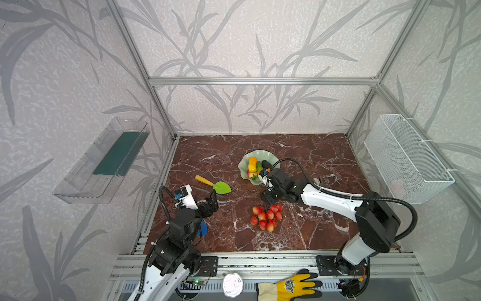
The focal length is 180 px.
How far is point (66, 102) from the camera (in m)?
0.559
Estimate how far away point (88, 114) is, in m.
0.639
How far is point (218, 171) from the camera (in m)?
1.055
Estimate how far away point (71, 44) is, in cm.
57.8
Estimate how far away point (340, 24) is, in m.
0.793
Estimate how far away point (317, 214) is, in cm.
90.0
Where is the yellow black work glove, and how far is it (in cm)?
(298, 287), 69.3 cm
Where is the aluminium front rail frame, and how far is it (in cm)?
(391, 278), 73.9 cm
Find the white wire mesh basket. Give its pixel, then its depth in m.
(404, 174), 0.802 m
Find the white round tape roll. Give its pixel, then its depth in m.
(233, 282), 0.672 m
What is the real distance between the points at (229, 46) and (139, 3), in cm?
37.6
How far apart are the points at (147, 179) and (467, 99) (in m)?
1.361
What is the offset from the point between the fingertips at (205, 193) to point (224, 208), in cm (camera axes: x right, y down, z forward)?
5.0, 11.4, 16.1
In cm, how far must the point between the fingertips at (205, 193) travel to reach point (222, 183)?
24.7
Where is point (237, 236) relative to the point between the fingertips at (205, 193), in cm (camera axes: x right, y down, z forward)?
12.4, 21.3, 8.0
